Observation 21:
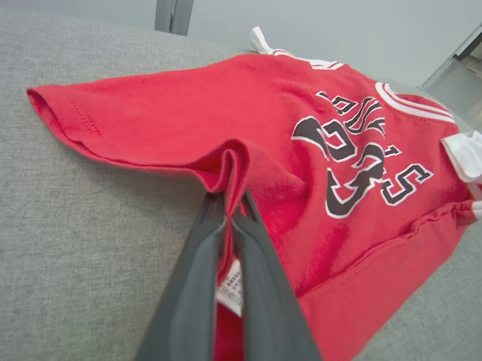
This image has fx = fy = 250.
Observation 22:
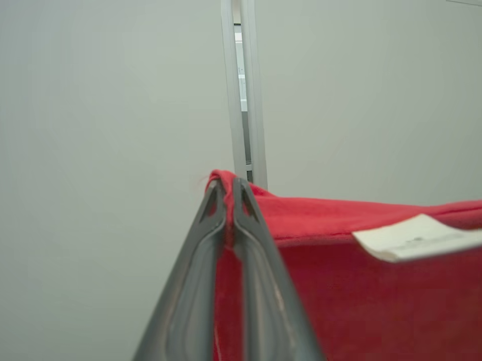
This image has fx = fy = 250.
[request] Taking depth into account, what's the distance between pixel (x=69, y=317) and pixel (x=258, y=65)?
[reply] 75.9 centimetres
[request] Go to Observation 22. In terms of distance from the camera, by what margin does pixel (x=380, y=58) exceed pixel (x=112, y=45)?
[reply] 17.2 centimetres
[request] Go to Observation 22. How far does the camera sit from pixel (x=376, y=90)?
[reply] 69.4 centimetres
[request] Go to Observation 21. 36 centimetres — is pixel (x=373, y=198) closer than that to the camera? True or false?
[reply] true
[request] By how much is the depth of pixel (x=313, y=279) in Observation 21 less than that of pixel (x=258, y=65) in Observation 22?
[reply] 46.2 centimetres
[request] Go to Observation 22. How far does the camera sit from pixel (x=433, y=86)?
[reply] 73.9 centimetres
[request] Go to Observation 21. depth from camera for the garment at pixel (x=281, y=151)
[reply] 19.1 centimetres
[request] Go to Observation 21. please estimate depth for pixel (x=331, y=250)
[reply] 15.7 centimetres
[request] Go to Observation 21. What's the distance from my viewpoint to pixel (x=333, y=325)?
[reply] 12.6 centimetres
